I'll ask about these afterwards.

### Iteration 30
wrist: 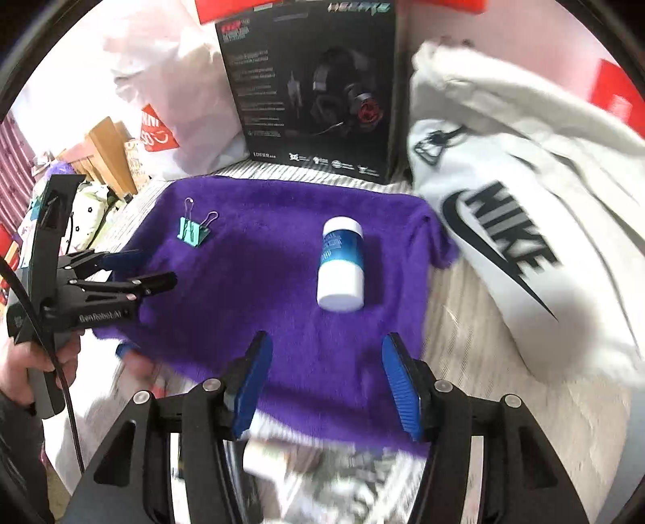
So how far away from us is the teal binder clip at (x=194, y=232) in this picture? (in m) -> approximately 0.254 m

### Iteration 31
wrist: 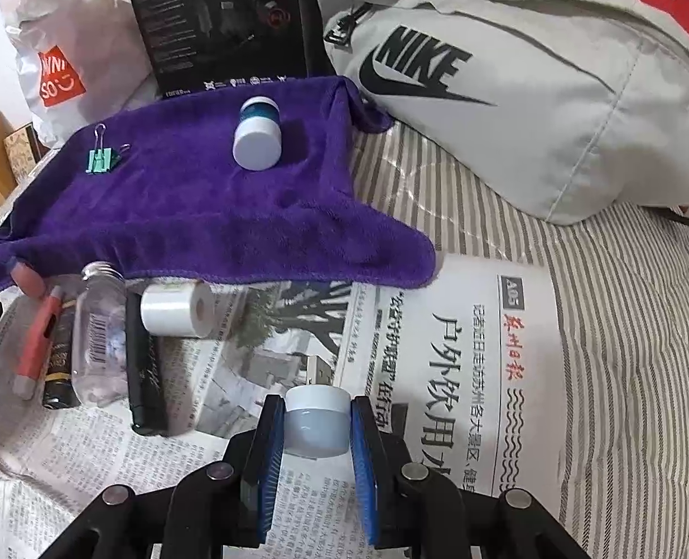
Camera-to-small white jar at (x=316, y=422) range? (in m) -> approximately 0.105 m
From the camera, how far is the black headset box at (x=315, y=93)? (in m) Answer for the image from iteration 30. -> approximately 0.219 m

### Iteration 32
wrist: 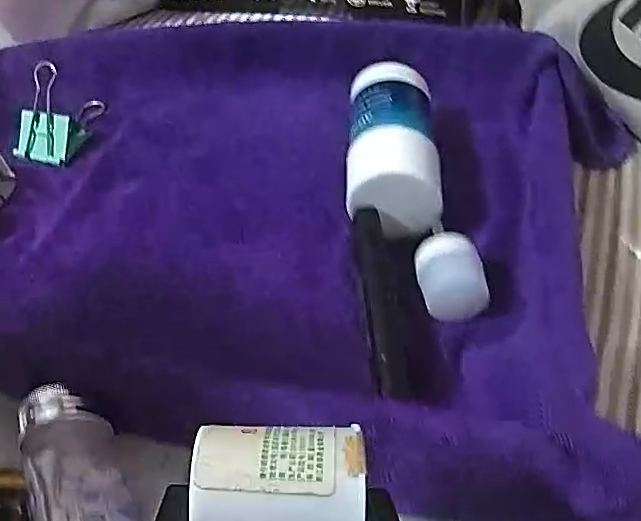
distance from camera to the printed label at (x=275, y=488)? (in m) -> approximately 0.100 m
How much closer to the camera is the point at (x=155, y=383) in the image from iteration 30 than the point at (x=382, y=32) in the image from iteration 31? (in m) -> 0.067 m
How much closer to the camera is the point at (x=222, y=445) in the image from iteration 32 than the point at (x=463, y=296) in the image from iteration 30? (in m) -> 0.106 m
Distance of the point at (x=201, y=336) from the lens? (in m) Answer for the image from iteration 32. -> approximately 0.222 m
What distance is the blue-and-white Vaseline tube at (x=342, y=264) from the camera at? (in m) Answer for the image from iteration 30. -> approximately 0.191 m
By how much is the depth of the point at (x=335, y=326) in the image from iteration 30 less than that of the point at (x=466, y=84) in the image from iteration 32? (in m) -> 0.085 m
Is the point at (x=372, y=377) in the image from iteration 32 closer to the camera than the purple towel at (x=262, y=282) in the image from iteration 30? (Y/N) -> Y
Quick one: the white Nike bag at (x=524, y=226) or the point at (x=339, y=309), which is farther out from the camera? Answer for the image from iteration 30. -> the point at (x=339, y=309)
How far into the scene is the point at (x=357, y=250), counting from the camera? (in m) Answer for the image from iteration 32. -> approximately 0.219 m
